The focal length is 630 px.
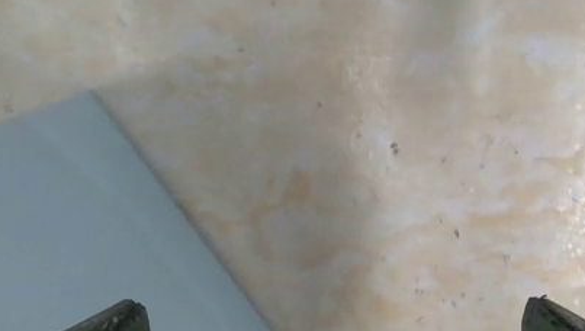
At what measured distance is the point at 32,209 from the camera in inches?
11.05

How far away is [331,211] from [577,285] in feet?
0.45

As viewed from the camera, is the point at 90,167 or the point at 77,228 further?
the point at 90,167

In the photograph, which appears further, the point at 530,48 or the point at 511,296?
the point at 511,296

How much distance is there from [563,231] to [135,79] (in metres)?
0.24

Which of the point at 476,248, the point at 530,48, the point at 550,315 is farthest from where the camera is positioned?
the point at 476,248

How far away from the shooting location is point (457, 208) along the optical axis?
0.32 metres

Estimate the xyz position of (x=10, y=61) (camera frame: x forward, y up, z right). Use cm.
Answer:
(37.0, 5.6, -15.5)

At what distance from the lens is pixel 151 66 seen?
13.66 inches

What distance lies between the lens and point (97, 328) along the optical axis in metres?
0.12

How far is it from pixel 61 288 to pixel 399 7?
19.7 centimetres

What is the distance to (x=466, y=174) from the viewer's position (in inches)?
12.43

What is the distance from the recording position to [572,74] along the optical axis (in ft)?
0.94

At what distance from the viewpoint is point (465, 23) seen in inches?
11.63

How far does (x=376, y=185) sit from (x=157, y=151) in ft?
0.41

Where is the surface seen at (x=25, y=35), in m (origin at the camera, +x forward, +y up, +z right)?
(0.362, 0.069, -0.144)

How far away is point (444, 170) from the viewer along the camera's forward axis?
0.32 metres

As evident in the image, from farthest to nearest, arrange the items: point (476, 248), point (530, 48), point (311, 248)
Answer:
point (311, 248)
point (476, 248)
point (530, 48)

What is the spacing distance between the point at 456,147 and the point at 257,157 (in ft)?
0.35

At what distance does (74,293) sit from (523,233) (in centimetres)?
21.7

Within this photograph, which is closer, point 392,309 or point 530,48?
point 530,48

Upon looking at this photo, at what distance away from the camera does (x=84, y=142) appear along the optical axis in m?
0.33

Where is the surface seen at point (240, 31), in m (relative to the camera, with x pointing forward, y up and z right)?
(0.328, 0.067, -0.025)
